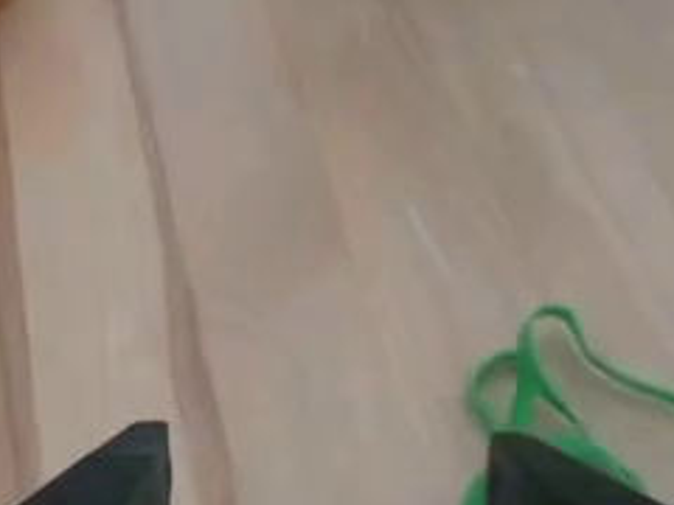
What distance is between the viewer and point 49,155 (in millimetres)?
281

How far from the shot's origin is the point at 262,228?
266 millimetres

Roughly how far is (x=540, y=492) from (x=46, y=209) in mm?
212

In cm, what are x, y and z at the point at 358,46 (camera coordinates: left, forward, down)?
(-0.6, 30.7, -6.8)

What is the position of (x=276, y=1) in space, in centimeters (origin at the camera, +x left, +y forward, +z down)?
(2.2, 32.0, -8.7)

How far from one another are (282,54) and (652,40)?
119 mm

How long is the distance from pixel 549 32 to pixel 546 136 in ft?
0.147

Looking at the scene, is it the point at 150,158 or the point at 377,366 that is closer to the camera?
the point at 377,366

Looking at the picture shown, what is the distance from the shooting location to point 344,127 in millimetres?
288

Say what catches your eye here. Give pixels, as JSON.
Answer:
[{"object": "band", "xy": [585, 455]}]

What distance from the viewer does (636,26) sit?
31.2cm

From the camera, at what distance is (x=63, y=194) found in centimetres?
27.2

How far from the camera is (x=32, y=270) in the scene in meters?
0.257

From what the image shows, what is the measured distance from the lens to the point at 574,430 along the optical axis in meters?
0.231

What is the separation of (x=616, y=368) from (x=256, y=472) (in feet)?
0.316

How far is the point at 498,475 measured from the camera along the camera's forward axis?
0.339ft

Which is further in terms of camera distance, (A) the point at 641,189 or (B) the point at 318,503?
(A) the point at 641,189

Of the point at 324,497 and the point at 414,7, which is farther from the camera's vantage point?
the point at 414,7
